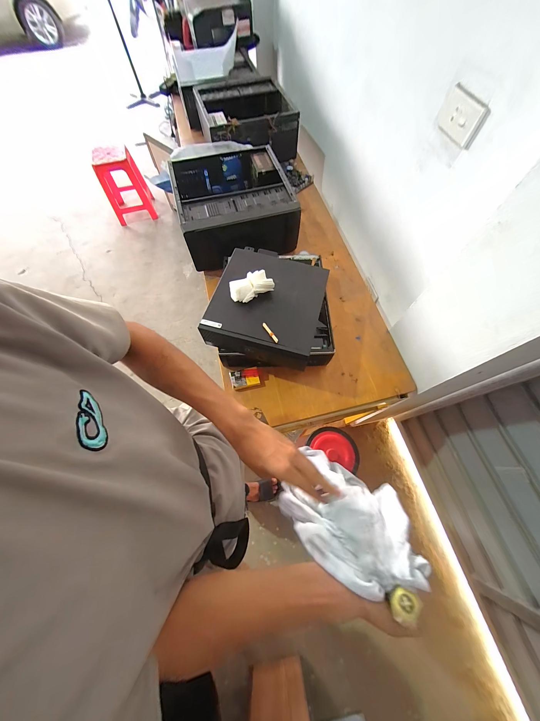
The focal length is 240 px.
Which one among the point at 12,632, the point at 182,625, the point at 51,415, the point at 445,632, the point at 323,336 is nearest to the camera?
the point at 12,632

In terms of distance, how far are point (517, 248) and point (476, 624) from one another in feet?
5.365

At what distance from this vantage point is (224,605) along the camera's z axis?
0.301m

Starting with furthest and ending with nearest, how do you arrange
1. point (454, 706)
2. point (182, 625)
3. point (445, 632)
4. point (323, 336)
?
point (445, 632), point (454, 706), point (323, 336), point (182, 625)

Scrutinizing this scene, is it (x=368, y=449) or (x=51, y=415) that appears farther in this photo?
(x=368, y=449)

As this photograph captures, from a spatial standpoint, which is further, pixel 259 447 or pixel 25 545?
pixel 259 447

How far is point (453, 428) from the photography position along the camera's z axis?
102.4 centimetres

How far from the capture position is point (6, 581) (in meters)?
0.138

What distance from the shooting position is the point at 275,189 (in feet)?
2.886

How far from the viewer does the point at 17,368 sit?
7.22 inches

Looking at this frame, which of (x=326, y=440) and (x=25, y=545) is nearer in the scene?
(x=25, y=545)

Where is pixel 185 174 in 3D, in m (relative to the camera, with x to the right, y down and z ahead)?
(-0.365, -0.796, 1.016)

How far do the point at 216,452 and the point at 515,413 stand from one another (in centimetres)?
92.2

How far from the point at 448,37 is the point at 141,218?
7.423 feet

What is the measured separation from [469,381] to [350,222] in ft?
3.204

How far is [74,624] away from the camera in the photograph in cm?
16.3

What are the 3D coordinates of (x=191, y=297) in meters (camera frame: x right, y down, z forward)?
(-0.594, -0.477, 1.794)

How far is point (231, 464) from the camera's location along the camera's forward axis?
469 millimetres

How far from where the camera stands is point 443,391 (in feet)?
3.103

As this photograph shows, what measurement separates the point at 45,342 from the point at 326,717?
1.754m

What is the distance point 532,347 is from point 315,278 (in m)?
0.608

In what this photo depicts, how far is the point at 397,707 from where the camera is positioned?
3.324 feet

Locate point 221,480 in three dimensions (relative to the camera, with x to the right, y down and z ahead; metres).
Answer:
(-0.089, 0.219, 0.434)
